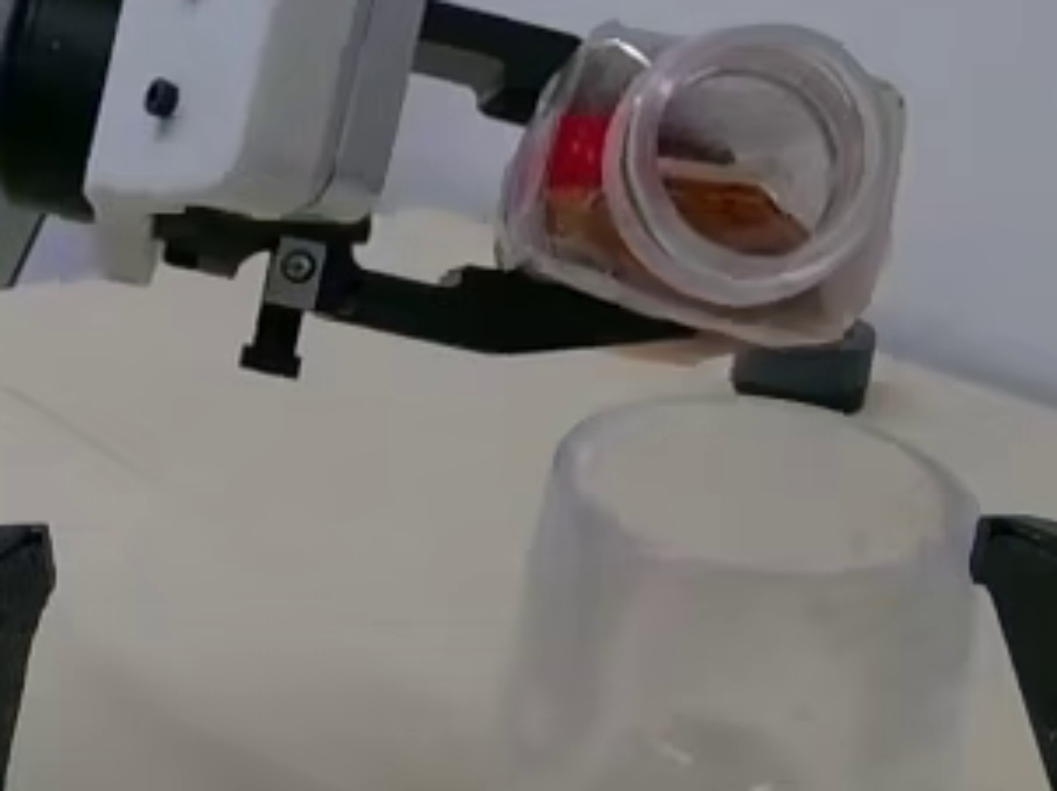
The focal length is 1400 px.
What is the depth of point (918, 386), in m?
0.704
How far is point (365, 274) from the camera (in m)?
0.250
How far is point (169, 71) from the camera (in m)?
0.211
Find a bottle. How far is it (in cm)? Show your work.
Position in the image: (701, 176)
Edge pixels: (537, 118), (891, 219)
Size in the image = √((891 - 537)² + (219 - 118)²) = 368 px
Actual size ≈ 5.5 cm
Distance from the camera = focal length × actual size / size in the image = 1400 × 5.5 / 368 = 20.9 cm
